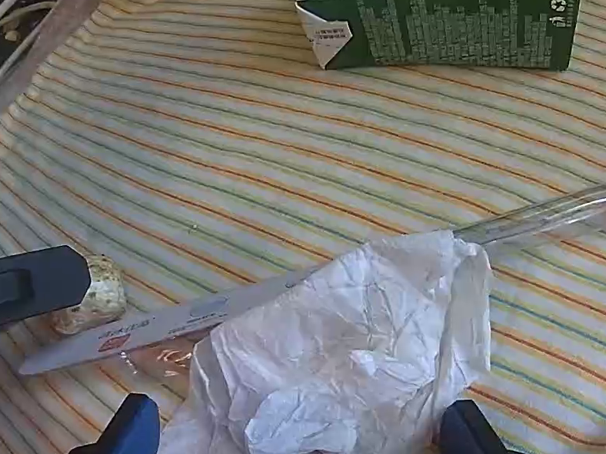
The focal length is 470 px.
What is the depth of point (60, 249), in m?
0.132
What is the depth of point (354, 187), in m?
0.160
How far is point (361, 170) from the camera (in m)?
0.162
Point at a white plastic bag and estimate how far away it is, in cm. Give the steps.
Location: (321, 387)
Edges: (226, 320), (415, 452)
Span in pixels = sqrt((415 - 226)**2 + (452 - 320)**2) = 231 px
Actual span ~ 6.1 cm
Depth = focal length * actual span / span in pixels = 470 * 6.1 / 231 = 12.4 cm
